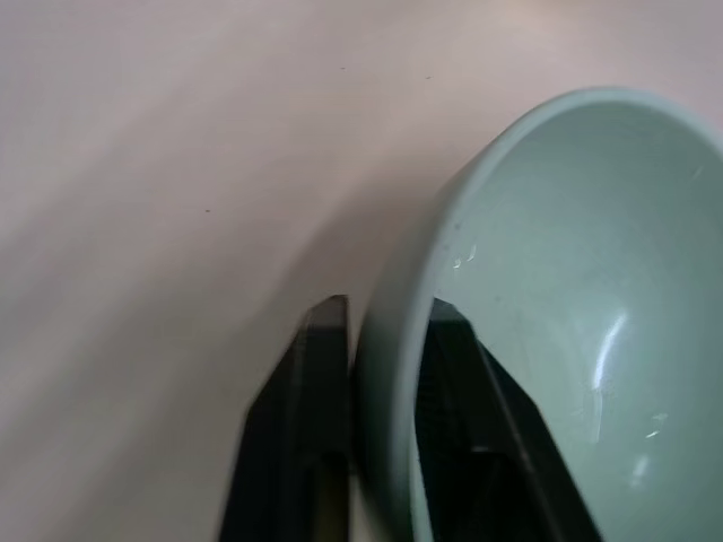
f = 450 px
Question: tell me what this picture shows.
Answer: a close-up of a pale grey-green bowl with its rim between two dark gripper fingers.

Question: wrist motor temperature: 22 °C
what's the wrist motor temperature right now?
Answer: the wrist motor is at 22 °c.

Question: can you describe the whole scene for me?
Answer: a smooth, shiny bowl in a pale greenish grey fills much of the right side, cut off by the edge of the photo. two black gripper fingers come up from the bottom, one on each side of its rim. behind it is a light, plain surface with blurry shadows across it.

Question: What's the distance between the surface at column 294, row 31 and the bowl located at column 565, row 283? Round it.
Answer: Around 12 centimeters.

Question: depth check: the bowl located at column 565, row 283 vs the surface at column 294, row 31, which is farther
Answer: The surface at column 294, row 31, I'd say.

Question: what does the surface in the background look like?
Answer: it's a pale, pinkish-white surface with soft shadows and a few tiny dark specks.

